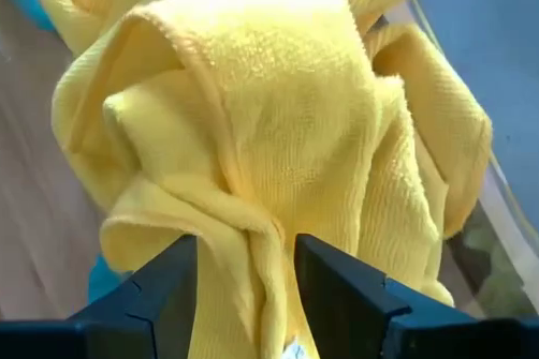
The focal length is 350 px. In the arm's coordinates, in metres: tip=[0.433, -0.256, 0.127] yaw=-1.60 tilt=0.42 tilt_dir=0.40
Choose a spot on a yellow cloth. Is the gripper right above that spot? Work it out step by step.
Yellow cloth: pixel (244, 189)
Spot straight below the gripper: (254, 245)
Error right in the image ≈ -0.004 m
Error up in the image ≈ 0.019 m
Image right, in the arm's axes = (cos(yaw), sin(yaw)) = (cos(-1.60), sin(-1.60)) = (-0.029, -1.000)
Image up, in the arm's axes = (-sin(yaw), cos(yaw)) = (1.000, -0.029)
Move = error right × image right + error up × image up = -0.004 × (-0.029, -1.000) + 0.019 × (1.000, -0.029) = (0.019, 0.003) m
New position = tip + move = (0.433, -0.256) + (0.019, 0.003) = (0.452, -0.253) m
Distance to move = √(0.019² + 0.003²) = 0.019 m
Lined up (within 0.02 m)? 0.019 < 0.02, so yes
